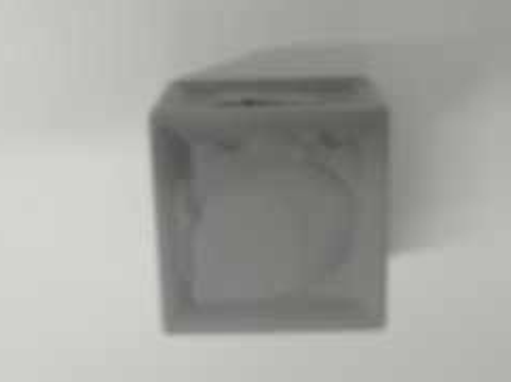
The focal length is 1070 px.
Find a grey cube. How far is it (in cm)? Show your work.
Position in the image: (273, 163)
Endpoints: (157, 204), (387, 204)
Span in the image = 387 − 157 = 230 px
Real span ≈ 5.3 cm
Distance = focal length × real span ÷ span in the image = 1070 × 5.3 ÷ 230 = 24.7 cm
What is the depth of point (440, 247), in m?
0.305
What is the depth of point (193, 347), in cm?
31.5
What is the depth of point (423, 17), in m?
0.286
